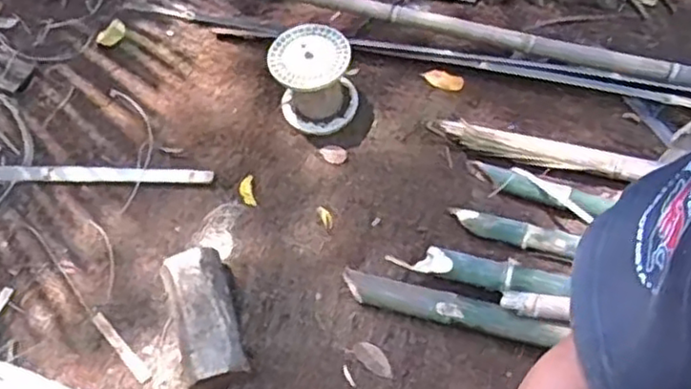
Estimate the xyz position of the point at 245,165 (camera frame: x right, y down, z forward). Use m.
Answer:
(-0.246, -0.072, 1.742)

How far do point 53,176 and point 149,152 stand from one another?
0.235 metres

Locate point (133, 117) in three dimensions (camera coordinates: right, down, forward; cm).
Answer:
(-55.7, -20.5, 186.6)

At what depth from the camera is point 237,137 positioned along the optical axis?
1.788 meters

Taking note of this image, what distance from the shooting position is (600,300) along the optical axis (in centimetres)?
36.1

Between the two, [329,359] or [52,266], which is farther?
[52,266]

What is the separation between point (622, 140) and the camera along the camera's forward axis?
5.320ft

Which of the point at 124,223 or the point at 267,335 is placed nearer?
the point at 267,335

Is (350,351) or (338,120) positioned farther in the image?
(338,120)

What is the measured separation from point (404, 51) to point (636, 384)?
153.4 centimetres

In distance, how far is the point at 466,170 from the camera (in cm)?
164.9

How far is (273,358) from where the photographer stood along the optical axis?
1.539 meters

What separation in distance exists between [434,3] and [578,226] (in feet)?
2.564

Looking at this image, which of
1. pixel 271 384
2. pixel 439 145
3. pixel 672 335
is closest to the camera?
pixel 672 335

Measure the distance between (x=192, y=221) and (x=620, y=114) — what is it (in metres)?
1.072

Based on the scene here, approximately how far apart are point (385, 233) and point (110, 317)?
2.143 ft

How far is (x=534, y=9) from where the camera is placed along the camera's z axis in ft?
5.862

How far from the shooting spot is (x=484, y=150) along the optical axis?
5.359 ft

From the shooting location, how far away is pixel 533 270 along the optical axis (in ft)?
4.731

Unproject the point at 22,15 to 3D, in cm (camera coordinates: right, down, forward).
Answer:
(-94.8, -52.7, 210.4)

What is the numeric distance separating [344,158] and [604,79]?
671mm

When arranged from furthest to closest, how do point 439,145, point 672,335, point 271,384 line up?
point 439,145
point 271,384
point 672,335

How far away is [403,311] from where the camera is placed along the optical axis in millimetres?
1513
